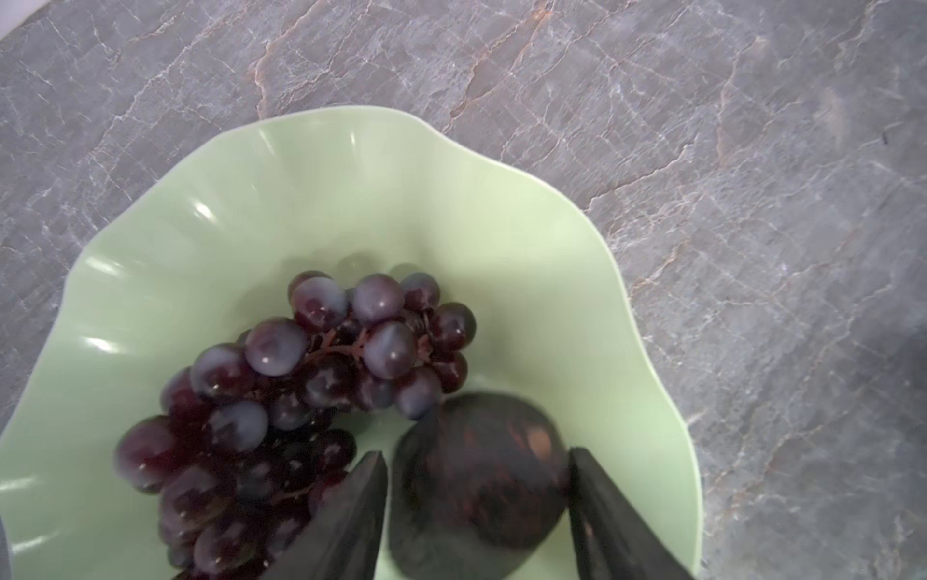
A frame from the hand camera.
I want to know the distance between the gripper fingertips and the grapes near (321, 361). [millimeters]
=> 63 millimetres
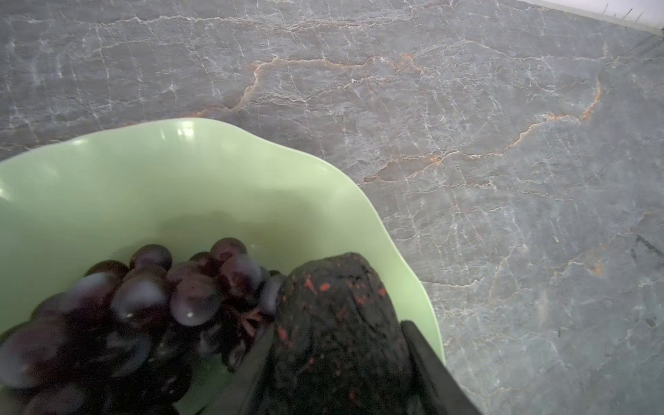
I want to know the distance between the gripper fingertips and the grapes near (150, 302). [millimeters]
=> 69 millimetres
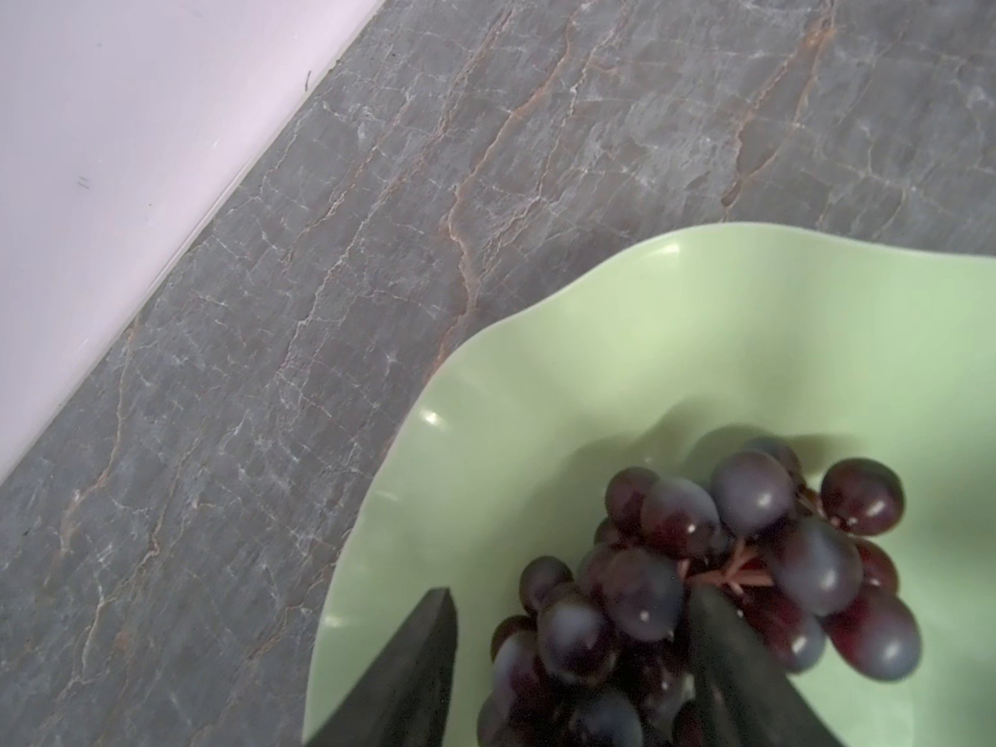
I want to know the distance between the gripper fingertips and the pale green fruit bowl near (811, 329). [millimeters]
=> 85 millimetres
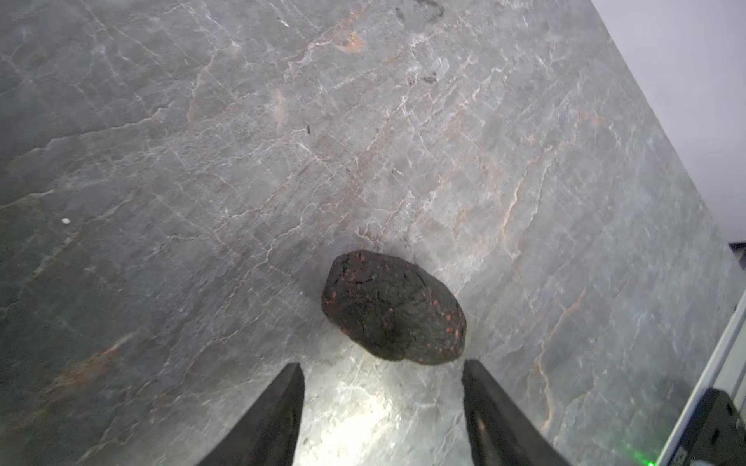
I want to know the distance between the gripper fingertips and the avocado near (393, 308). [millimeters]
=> 35 millimetres
